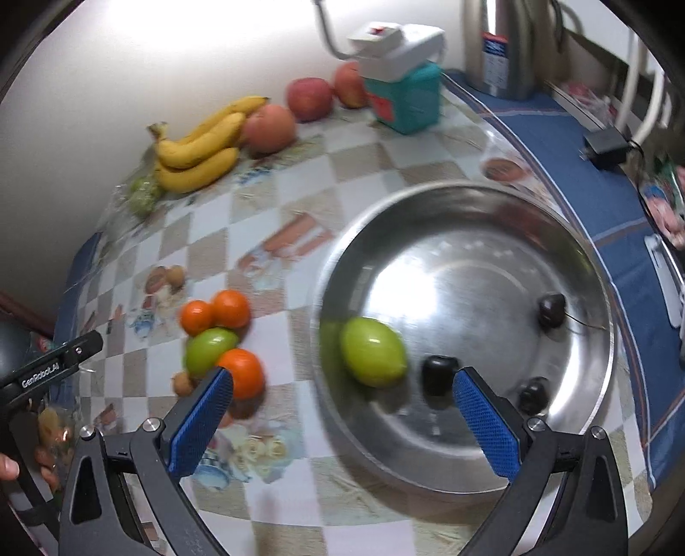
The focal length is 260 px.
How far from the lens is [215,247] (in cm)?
27.6

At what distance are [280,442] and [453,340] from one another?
0.505 ft

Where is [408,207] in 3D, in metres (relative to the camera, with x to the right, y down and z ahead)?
(0.054, -0.070, 0.200)

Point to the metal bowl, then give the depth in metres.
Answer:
(471, 205), 0.193 metres

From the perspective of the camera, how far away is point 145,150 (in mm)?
366

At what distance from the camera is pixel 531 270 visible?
177mm

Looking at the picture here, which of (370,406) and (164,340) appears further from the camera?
(164,340)

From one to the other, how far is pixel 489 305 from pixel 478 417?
0.403 feet

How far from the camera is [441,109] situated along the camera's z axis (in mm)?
282

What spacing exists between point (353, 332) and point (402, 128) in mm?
254

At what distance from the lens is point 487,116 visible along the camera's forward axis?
259 mm

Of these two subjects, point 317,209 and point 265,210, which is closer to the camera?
point 317,209

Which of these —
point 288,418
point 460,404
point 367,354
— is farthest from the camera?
point 288,418

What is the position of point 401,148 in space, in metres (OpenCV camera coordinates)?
(0.070, -0.167, 0.263)

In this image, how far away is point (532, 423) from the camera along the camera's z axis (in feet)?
0.197

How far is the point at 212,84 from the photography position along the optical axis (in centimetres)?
30.1

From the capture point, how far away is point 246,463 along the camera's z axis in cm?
17.7

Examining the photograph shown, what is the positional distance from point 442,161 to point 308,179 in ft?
0.495
